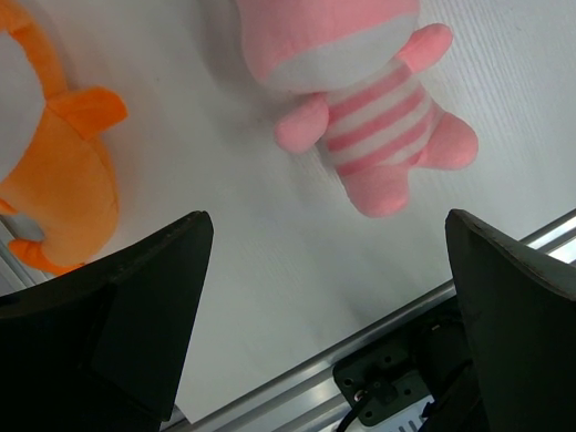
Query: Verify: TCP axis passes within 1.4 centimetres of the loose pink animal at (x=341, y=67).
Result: no
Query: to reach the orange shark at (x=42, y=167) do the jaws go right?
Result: no
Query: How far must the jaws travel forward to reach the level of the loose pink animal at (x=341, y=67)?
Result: 4.9 inches
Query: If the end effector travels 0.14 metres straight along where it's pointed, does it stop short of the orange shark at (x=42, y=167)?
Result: no
